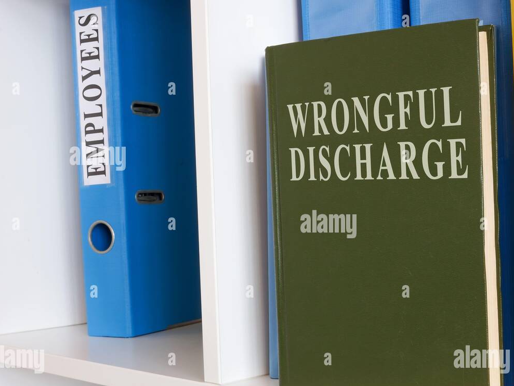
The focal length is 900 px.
Check: the spot at (x=107, y=235) nearer than 0.52 m to camera?
[A] No [B] Yes
[A] No
Depth to the white label on binder, please.
[A] 0.308 m [B] 0.470 m [C] 0.718 m
[C] 0.718 m
What's the depth to the book cover @ (x=387, y=214)?
[A] 1.079 m [B] 0.531 m
[B] 0.531 m
I need the actual distance from the book spine @ (x=276, y=209) to the book cover @ (x=387, y=214), not the on-screen one.
[A] 0.042 m [B] 0.077 m
[B] 0.077 m
Depth estimate for the book spine @ (x=276, y=209), please.
[A] 0.391 m [B] 0.822 m [C] 0.270 m [D] 0.567 m
[D] 0.567 m
Please estimate how far the white label on binder @ (x=92, y=97) lies from the spot at (x=415, y=371).
[A] 0.362 m [B] 0.098 m [C] 0.696 m [D] 0.189 m
[A] 0.362 m
